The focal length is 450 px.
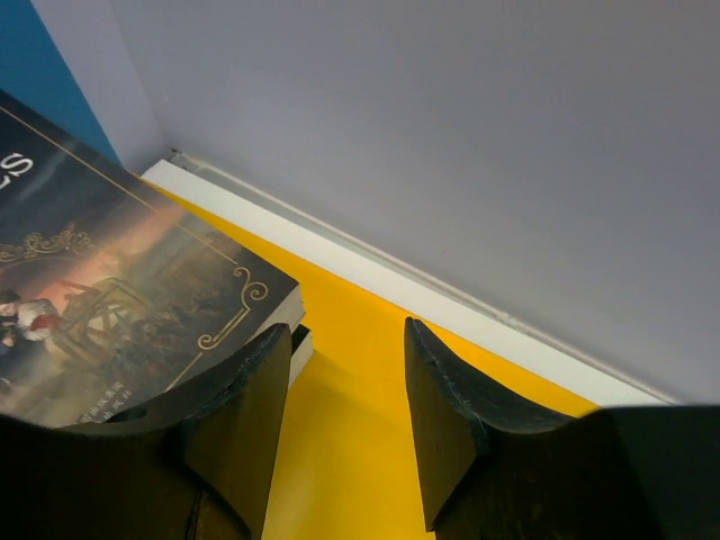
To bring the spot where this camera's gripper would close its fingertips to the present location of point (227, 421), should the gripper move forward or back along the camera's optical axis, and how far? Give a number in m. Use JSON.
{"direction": "back", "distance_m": 0.067}

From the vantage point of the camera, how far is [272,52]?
1.491 feet

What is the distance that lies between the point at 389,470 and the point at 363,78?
344 mm

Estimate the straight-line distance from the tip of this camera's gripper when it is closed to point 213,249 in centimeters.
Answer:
6.2

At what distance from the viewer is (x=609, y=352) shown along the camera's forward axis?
529 millimetres

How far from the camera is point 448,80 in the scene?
36.9 centimetres

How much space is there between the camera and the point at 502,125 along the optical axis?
0.374 metres

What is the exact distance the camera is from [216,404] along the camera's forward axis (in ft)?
0.264

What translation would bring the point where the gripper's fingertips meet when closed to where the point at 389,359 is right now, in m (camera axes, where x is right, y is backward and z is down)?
(0.021, -0.103, 0.029)

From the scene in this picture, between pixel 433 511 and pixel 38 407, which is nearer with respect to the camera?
pixel 433 511

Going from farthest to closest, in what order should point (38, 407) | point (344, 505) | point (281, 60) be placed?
point (281, 60) → point (344, 505) → point (38, 407)

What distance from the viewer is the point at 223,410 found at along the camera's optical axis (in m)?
0.080

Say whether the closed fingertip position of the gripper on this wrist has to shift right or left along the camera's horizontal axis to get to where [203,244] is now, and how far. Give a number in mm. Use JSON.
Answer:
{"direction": "left", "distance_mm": 55}

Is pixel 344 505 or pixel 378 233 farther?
pixel 378 233

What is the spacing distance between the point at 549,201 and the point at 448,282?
21.7 centimetres

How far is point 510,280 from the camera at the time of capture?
527mm

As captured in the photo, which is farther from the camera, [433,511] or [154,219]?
[154,219]

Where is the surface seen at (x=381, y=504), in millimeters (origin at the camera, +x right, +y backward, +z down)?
(10, -211, 111)

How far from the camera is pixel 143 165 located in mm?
706

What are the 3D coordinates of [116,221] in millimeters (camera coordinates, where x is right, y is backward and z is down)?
(-97, -174, -21)

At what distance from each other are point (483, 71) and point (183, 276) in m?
0.292

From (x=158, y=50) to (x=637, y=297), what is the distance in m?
0.625

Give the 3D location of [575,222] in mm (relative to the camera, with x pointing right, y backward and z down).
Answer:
(197, -408, -47)

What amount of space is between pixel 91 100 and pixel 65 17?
10.2 centimetres

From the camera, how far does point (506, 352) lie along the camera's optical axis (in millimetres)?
564

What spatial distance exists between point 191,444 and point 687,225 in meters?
0.403

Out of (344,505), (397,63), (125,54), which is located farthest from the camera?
(125,54)
